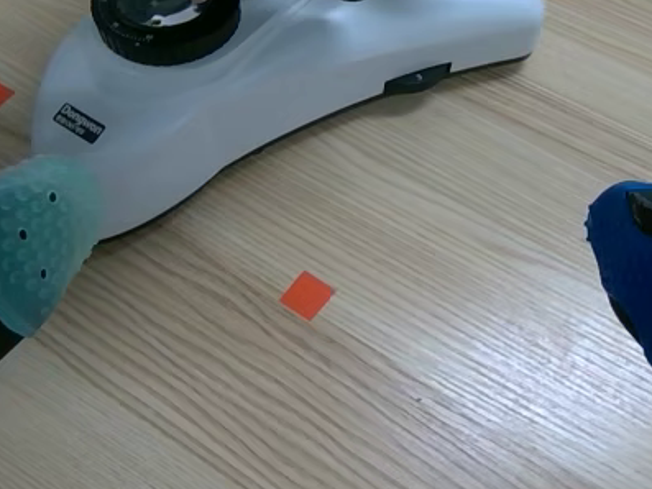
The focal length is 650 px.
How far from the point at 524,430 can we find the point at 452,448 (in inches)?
1.31

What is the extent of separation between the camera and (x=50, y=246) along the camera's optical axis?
0.107 meters

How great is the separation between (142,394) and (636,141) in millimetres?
295

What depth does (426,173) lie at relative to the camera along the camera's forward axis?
0.345 meters

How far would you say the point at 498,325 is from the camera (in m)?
0.304

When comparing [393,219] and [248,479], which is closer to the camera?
[248,479]

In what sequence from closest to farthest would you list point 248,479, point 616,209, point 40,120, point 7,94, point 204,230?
point 616,209
point 248,479
point 40,120
point 204,230
point 7,94

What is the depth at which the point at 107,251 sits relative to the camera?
32.5 cm

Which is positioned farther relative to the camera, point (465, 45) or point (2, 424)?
point (465, 45)

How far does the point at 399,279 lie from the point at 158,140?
12.9 cm

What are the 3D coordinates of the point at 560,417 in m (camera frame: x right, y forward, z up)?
(0.105, 0.283, -0.077)

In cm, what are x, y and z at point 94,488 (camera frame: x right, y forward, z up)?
(-9.1, 27.4, -9.7)

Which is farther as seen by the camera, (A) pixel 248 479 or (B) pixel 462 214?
(B) pixel 462 214

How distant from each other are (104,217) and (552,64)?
27.4cm

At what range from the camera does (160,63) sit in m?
0.282

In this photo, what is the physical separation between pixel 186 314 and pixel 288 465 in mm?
83

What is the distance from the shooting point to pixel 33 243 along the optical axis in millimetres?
104

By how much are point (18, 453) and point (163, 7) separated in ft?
0.644

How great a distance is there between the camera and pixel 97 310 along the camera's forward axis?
310 millimetres

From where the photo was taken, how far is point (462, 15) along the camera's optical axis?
0.335m

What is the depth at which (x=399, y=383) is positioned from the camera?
0.959 ft

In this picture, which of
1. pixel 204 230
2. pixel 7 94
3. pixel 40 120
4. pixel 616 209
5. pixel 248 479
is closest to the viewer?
pixel 616 209

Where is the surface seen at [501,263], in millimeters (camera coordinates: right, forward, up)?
(89, 320, -10)
